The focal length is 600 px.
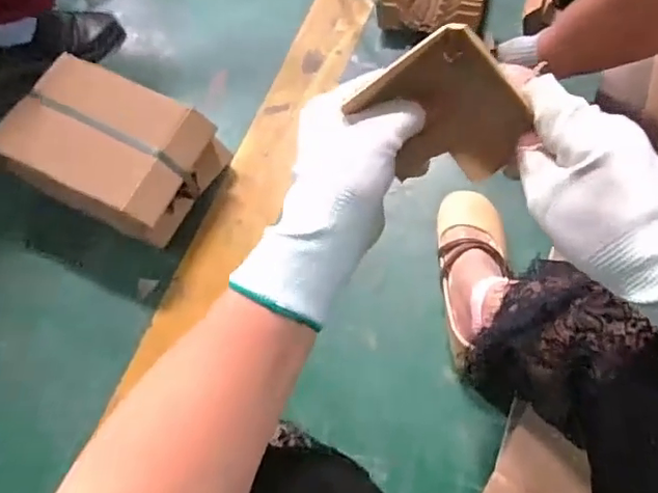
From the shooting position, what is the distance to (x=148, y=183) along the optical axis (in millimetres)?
774

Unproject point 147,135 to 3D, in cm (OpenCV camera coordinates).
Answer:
(-22.9, -15.0, 78.6)

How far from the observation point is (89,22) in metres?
1.002

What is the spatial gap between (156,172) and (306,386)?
328mm

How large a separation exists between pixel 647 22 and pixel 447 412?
0.487 m

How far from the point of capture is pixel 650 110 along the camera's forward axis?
71.4 cm

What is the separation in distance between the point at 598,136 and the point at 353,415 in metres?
0.562

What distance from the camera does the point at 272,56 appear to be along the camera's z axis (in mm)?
996

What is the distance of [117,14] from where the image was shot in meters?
1.076

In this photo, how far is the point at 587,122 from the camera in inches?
11.32

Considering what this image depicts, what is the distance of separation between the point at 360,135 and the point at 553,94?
10.5 cm

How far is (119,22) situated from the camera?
41.56 inches

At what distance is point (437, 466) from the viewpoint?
723 mm

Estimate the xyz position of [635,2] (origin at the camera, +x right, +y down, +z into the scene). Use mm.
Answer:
(301, -239, 528)

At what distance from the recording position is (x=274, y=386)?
321 millimetres

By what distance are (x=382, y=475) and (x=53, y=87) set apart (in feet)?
2.089

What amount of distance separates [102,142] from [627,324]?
653 millimetres

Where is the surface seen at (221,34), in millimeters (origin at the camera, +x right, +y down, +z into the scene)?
(-186, -380, 1034)
